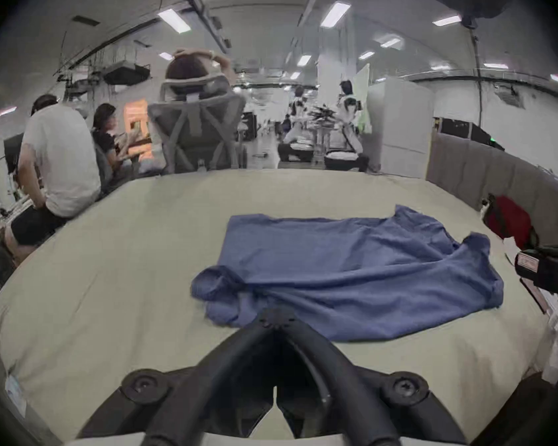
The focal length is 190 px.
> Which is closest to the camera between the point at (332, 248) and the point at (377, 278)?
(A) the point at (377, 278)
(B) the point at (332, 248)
A
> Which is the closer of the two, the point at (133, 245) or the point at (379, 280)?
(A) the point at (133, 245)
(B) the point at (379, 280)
B
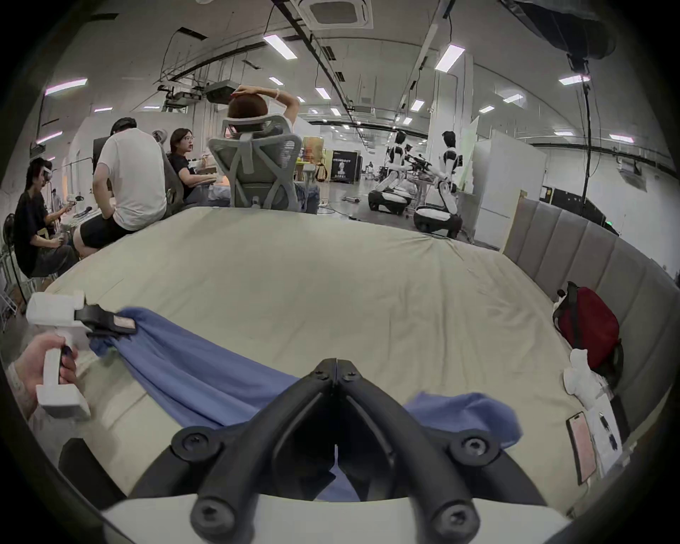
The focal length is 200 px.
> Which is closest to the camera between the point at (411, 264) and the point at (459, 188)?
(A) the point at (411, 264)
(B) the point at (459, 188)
A
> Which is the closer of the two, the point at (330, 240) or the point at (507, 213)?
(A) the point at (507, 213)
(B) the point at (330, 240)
B
